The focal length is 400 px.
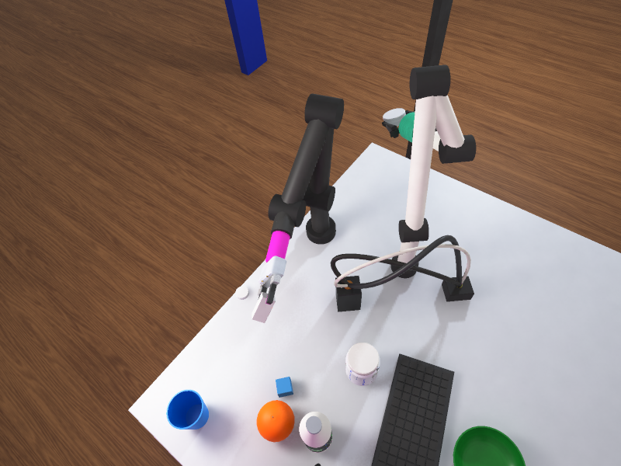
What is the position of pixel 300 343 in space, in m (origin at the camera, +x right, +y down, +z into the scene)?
(-0.026, 0.279, 1.004)

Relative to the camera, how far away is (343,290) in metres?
0.97

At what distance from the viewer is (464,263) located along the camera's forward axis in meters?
1.10

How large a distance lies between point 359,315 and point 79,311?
1416 millimetres

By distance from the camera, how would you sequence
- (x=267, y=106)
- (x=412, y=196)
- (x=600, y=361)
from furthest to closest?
(x=267, y=106), (x=600, y=361), (x=412, y=196)

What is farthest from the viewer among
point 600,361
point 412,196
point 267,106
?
point 267,106

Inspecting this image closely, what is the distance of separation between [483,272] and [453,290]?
0.421ft

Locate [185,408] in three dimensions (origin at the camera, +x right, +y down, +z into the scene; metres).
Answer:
(-0.287, 0.404, 0.918)

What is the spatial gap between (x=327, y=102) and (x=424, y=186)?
0.918 feet

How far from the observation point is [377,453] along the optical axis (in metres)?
0.84

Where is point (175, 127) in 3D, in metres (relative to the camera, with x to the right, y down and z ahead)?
(-0.845, -0.656, 2.484)

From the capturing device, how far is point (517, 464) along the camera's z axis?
0.81 m

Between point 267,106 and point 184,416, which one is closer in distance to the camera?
point 184,416

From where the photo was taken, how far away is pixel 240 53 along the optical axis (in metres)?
2.62

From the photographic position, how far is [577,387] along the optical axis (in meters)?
0.90

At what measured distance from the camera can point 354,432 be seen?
88.3cm

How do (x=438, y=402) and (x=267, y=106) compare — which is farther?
(x=267, y=106)

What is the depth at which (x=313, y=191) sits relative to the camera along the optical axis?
1.02 meters

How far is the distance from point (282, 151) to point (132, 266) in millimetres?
1019

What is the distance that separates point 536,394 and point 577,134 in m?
1.88

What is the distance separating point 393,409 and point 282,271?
0.40 m

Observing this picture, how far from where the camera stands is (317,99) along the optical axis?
0.88 meters
